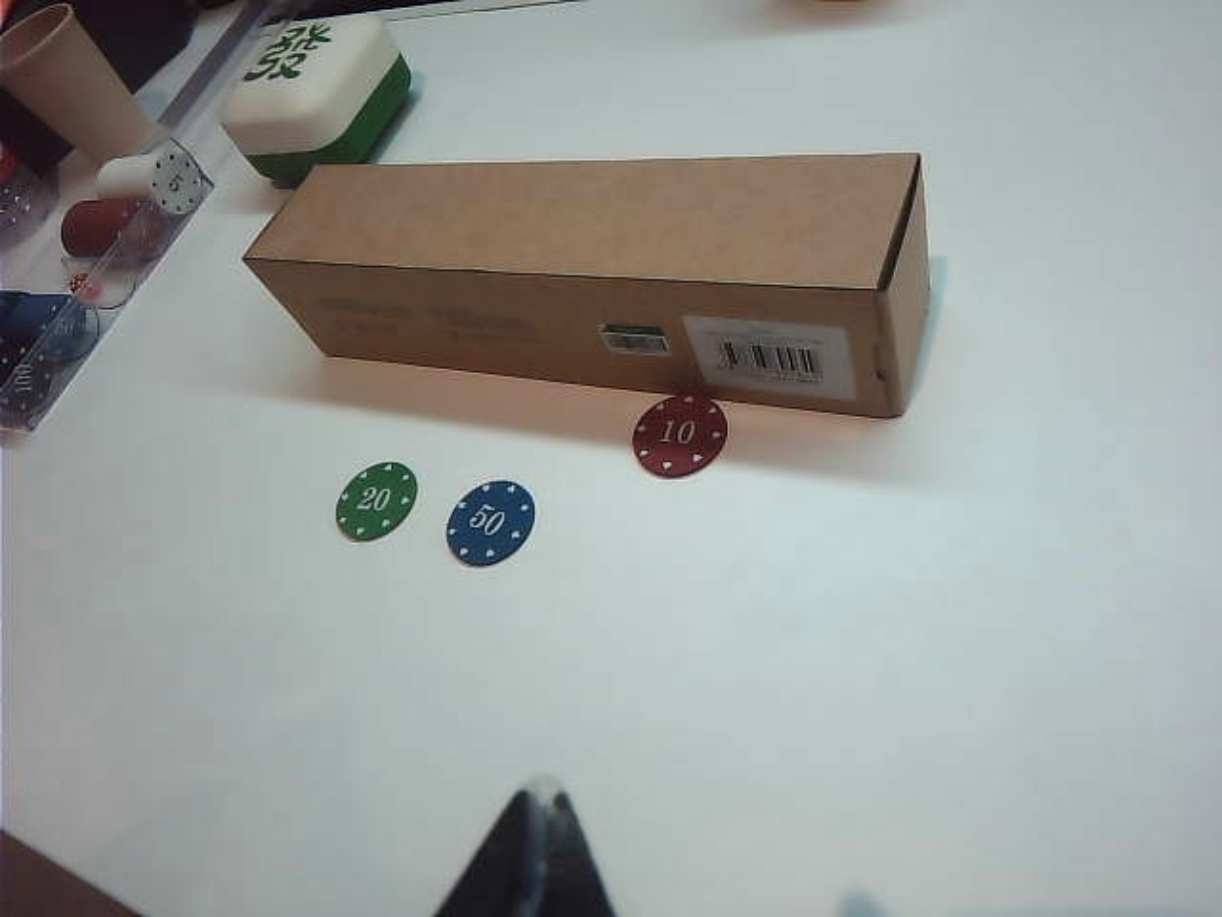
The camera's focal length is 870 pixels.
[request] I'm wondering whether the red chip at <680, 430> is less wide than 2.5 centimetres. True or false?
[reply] false
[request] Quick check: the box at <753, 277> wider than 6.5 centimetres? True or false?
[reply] true
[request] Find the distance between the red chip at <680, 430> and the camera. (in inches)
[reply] 13.7 inches
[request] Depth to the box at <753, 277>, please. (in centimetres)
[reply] 29.2 centimetres
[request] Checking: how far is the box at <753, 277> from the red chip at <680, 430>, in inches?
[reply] 3.1 inches
